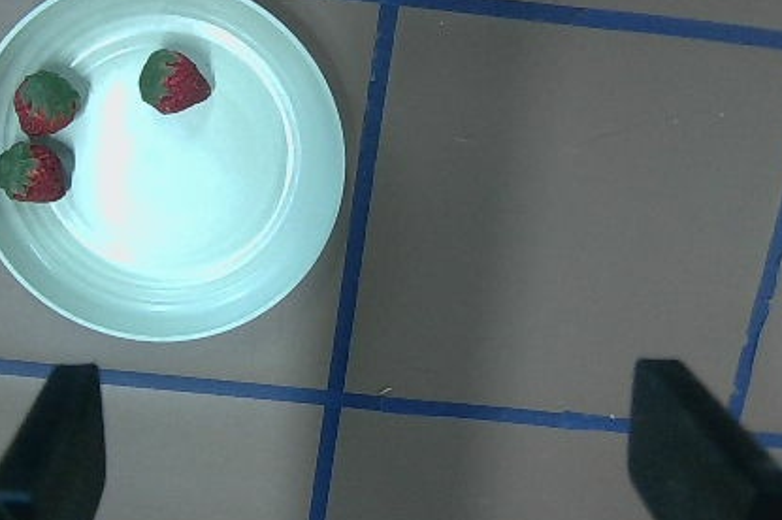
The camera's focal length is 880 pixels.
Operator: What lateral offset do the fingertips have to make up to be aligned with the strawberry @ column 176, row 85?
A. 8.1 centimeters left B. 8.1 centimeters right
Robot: A
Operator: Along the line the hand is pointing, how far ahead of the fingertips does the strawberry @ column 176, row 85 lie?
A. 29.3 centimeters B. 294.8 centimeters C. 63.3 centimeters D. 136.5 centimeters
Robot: A
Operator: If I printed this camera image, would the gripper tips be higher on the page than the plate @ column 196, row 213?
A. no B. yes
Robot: A
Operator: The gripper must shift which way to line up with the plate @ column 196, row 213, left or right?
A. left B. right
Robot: A
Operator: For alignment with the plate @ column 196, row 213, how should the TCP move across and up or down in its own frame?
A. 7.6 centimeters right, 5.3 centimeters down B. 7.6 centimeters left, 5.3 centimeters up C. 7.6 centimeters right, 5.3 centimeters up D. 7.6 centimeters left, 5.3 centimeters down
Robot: D
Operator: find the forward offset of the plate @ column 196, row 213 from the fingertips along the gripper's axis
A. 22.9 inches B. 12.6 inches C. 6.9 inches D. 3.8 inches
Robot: B
